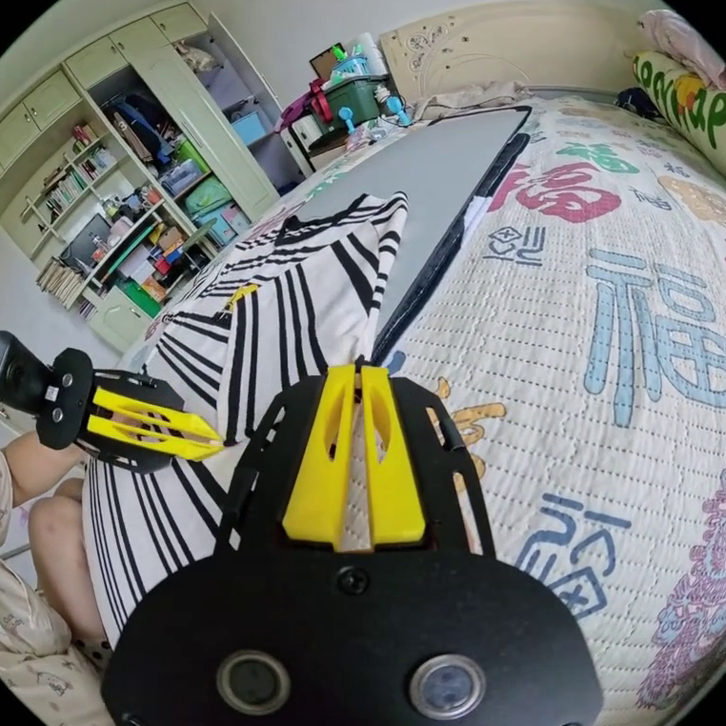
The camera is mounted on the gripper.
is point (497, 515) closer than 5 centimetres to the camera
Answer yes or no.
No

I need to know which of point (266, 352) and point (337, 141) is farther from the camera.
Point (337, 141)

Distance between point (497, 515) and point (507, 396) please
7.0 centimetres

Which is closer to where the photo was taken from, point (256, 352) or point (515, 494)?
Point (515, 494)

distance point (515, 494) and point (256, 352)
25.3 centimetres

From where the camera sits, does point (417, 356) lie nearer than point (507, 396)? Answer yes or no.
No

